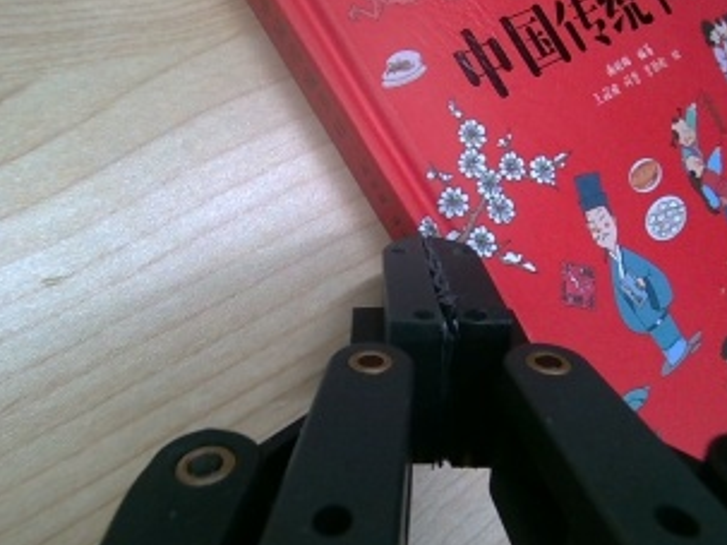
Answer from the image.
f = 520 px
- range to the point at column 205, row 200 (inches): 4.0
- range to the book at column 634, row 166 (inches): 5.4
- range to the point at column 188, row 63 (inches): 4.2
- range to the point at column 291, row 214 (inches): 4.2
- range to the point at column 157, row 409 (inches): 3.6
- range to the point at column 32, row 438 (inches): 3.3
